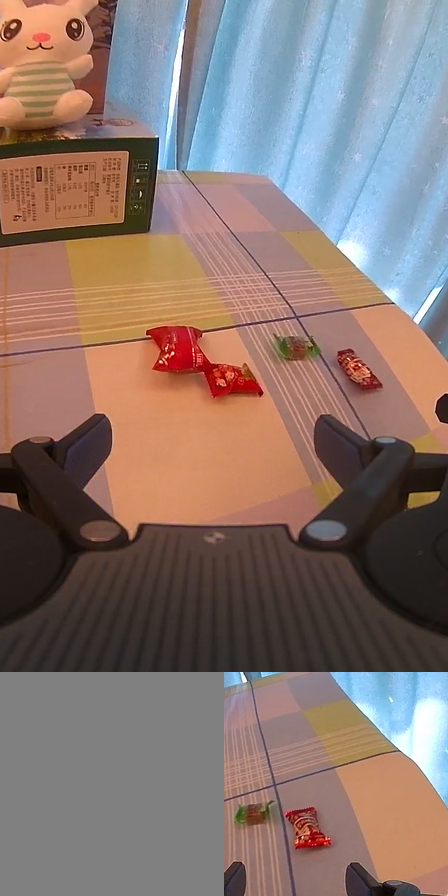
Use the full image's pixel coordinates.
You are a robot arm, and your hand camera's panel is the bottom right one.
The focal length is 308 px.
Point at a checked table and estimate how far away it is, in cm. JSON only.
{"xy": [337, 726], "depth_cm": 45.3}
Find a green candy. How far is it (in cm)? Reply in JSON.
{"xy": [255, 814], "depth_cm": 33.8}
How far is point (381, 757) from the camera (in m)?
0.381
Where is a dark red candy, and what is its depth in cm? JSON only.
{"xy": [307, 828], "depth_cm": 29.9}
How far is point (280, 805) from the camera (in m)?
0.355
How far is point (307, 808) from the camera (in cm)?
33.1
